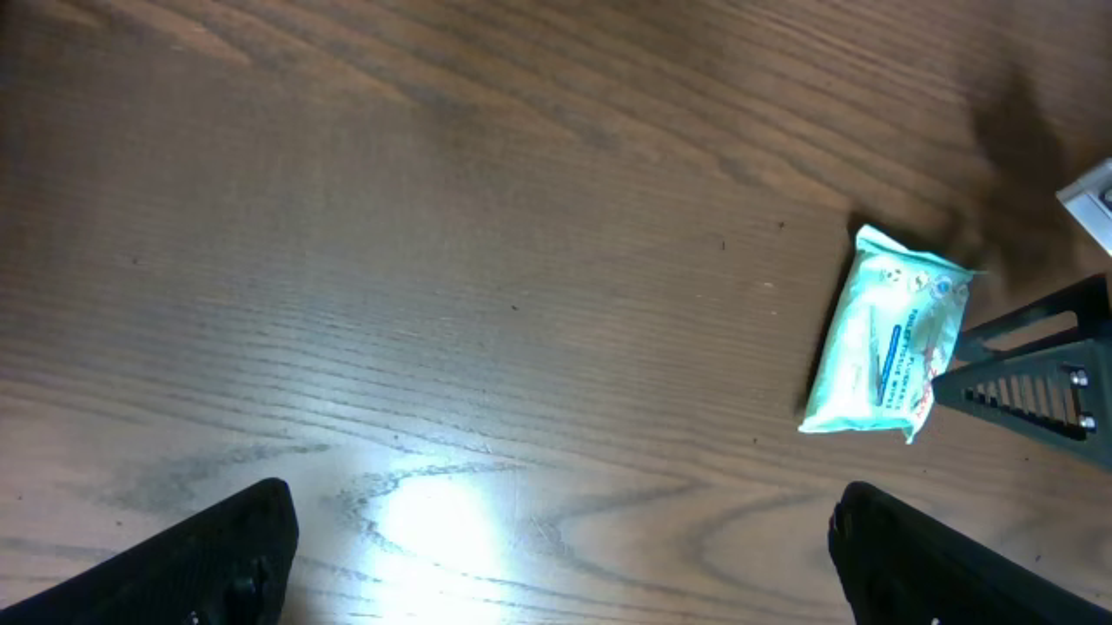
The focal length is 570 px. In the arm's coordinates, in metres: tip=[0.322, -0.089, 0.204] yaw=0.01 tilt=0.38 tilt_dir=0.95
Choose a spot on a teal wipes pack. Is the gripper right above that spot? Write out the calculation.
Teal wipes pack: pixel (906, 292)
Where the gripper would land: (465, 318)
Offset right in the image: about 0.263 m
Offset up in the image: about 0.011 m
Image right, in the arm's axes = (cos(yaw), sin(yaw)) = (cos(0.01), sin(0.01)) = (1.000, 0.010)
Image up, in the arm's axes = (-sin(yaw), cos(yaw)) = (-0.010, 1.000)
Move = offset right * image right + offset up * image up = 0.263 * (1.000, 0.010) + 0.011 * (-0.010, 1.000) = (0.263, 0.014) m
Goal = tip + move = (0.322, -0.089) + (0.263, 0.014) = (0.585, -0.075) m
Distance to move = sqrt(0.263^2 + 0.014^2) = 0.263 m
Lined up (within 0.02 m)? 0.263 >= 0.02, so no
